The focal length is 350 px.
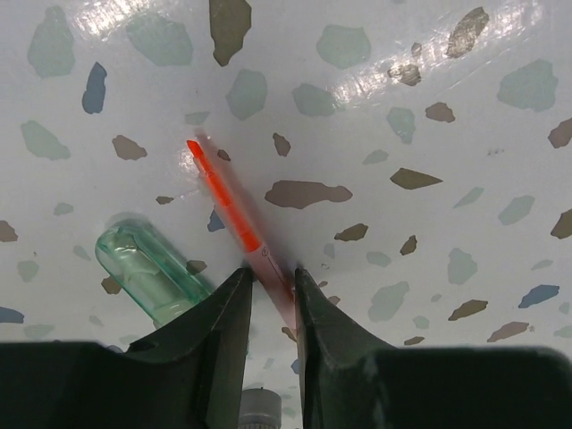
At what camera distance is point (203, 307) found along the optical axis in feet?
0.32

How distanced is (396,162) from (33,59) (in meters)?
0.12

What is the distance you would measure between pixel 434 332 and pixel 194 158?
0.471 feet

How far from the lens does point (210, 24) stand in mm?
97

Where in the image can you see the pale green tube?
(145,264)

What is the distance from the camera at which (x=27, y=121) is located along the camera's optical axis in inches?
4.37

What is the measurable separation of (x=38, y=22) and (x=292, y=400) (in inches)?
8.38

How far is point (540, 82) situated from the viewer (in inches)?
4.21

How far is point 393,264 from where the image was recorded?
5.86 inches

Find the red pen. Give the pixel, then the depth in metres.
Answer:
(225, 198), 0.128 metres

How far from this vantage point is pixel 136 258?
13.0 cm

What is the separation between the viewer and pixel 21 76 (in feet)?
0.34

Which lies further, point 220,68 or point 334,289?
point 334,289

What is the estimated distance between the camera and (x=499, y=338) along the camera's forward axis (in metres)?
0.18

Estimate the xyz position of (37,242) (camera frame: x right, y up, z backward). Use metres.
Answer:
(-0.102, -0.010, -0.139)

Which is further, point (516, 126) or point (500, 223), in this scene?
point (500, 223)

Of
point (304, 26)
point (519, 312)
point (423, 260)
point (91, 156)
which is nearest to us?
point (304, 26)

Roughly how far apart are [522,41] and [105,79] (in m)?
0.12

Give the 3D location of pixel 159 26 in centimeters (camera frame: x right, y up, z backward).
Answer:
(-3.7, 5.3, -9.6)
